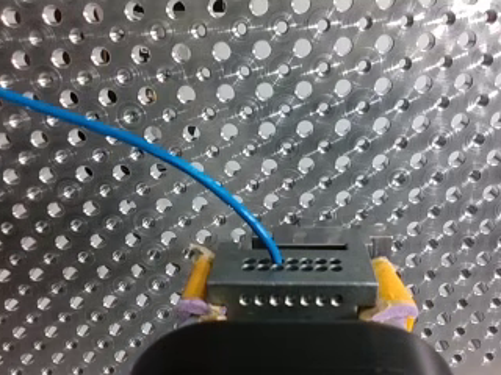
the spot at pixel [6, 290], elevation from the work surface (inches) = 0
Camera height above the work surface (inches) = 10
